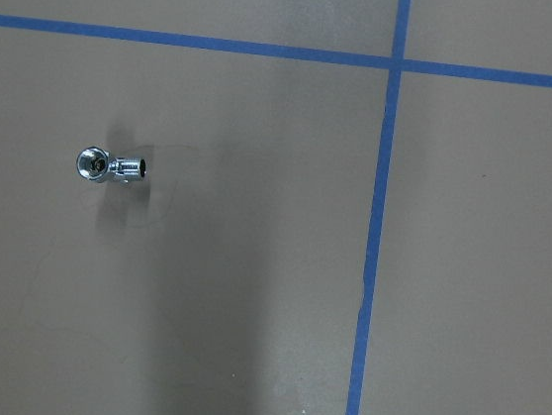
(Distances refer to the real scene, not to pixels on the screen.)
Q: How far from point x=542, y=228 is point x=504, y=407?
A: Straight line: 14.8cm.
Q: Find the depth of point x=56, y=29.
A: Roughly 39.2cm from the viewpoint.
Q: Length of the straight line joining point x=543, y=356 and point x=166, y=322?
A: The distance is about 30.8cm.
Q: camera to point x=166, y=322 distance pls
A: I'd estimate 38.3cm.
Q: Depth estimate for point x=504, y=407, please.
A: I'd estimate 37.0cm.
